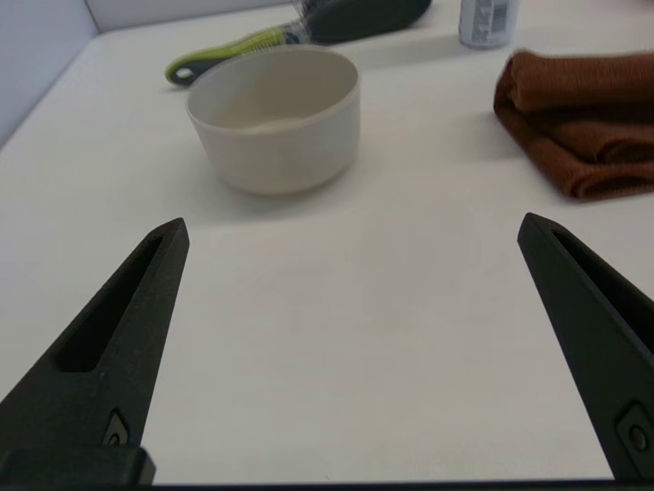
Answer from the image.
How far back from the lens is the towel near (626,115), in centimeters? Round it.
From the lens, the towel near (626,115) is about 27 cm away.
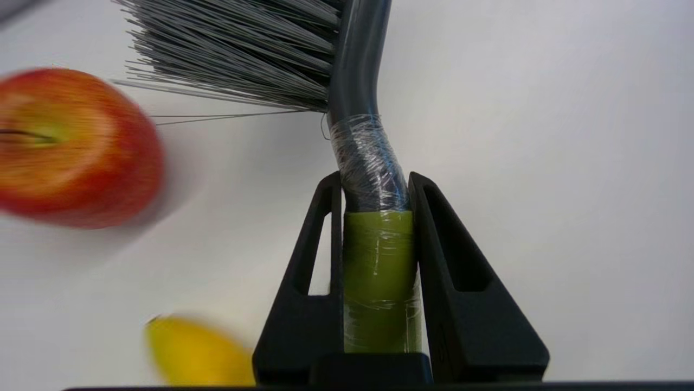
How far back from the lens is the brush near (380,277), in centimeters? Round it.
From the lens, the brush near (380,277) is about 10 cm away.
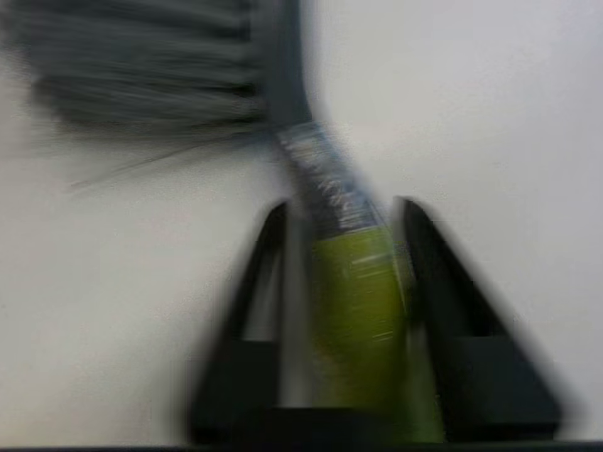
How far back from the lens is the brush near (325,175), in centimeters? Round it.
From the lens, the brush near (325,175) is about 11 cm away.
